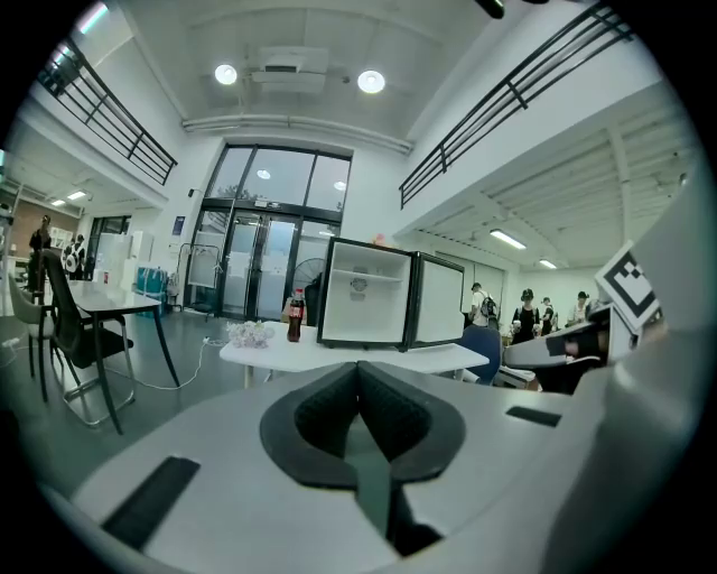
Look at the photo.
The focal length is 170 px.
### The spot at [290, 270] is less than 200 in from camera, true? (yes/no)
yes

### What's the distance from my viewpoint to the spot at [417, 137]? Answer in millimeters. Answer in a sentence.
The range from the camera to the spot at [417, 137] is 3377 mm.

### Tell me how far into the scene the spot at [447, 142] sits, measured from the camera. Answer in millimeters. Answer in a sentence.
The spot at [447, 142] sits 2217 mm from the camera.

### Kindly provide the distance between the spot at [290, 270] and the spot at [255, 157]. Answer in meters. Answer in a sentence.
Going straight from the spot at [290, 270] to the spot at [255, 157] covers 3.223 m.

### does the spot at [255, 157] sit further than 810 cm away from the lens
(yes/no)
no

